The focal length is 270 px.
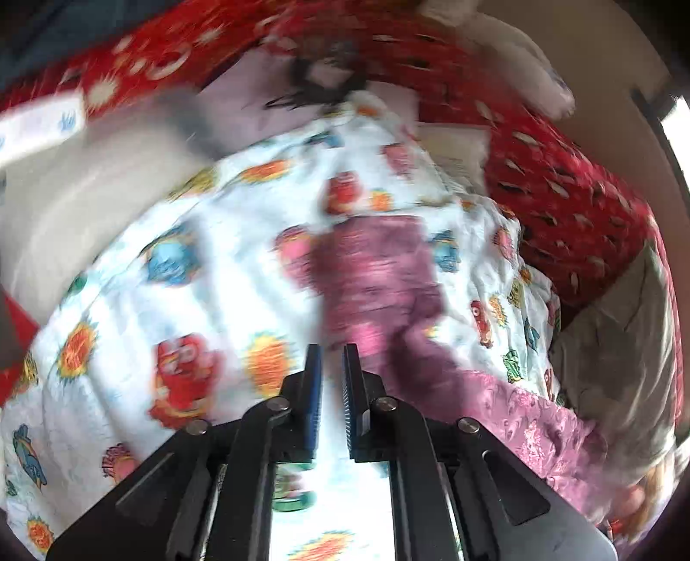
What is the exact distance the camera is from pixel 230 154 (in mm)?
218

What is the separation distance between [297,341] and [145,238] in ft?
0.419

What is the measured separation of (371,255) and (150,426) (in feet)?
0.603

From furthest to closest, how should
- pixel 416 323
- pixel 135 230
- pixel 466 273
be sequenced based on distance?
pixel 466 273 > pixel 416 323 > pixel 135 230

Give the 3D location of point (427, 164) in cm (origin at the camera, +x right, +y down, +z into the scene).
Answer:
(10.6, -14.8, 30.7)

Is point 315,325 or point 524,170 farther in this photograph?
point 524,170

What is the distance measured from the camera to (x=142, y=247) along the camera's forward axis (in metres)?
0.142

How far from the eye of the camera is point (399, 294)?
0.643 ft

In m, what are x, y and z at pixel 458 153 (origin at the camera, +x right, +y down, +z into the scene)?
(0.178, -0.198, 0.357)

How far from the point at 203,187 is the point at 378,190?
164mm

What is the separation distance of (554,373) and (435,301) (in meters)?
0.262

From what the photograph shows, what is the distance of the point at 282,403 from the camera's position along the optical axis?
0.258 ft

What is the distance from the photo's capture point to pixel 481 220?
0.286 metres

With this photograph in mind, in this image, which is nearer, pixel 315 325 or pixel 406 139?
pixel 315 325

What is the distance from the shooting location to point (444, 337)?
0.202m

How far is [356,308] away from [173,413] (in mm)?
131

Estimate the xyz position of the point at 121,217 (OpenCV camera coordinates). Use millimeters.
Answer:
(-177, -52, 153)

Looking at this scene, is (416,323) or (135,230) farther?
(416,323)

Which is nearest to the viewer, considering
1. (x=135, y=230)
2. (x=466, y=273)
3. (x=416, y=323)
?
(x=135, y=230)

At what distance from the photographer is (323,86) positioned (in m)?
0.300

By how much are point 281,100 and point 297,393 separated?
335 millimetres

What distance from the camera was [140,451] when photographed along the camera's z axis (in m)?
0.091

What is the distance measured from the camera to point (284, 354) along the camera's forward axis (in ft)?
0.516
